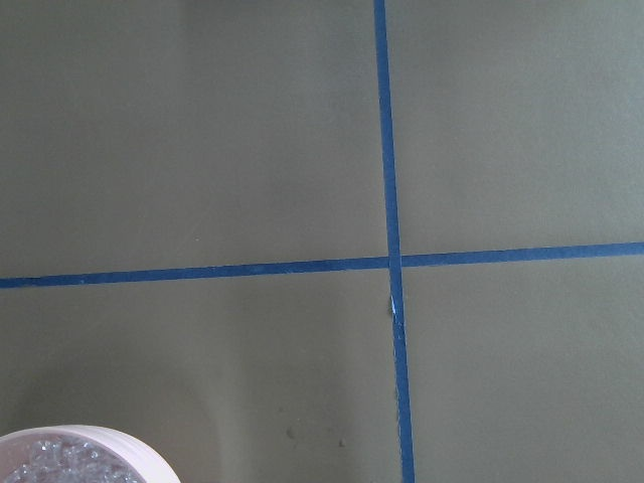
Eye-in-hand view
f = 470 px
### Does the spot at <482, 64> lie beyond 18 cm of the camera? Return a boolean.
true

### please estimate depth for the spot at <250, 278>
around 41.8 cm

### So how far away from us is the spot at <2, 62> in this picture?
around 47.3 cm

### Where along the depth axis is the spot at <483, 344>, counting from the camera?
around 38.9 cm

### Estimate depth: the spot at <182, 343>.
around 41.8 cm

